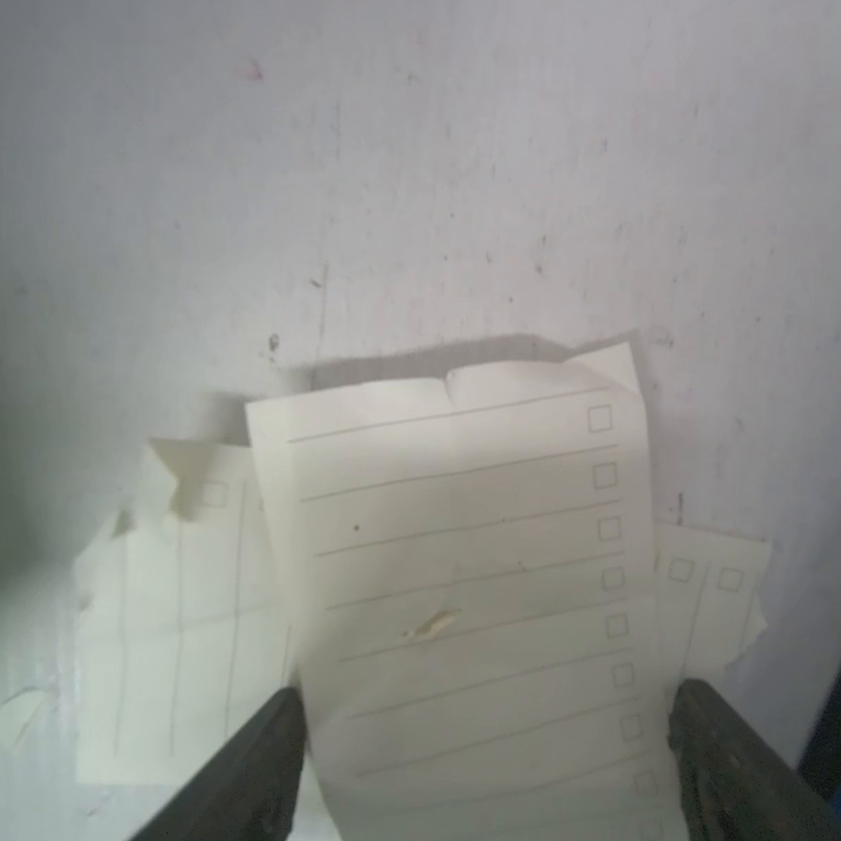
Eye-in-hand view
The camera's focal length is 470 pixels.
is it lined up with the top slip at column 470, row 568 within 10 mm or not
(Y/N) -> N
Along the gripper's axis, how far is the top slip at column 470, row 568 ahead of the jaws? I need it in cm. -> approx. 1.0 cm
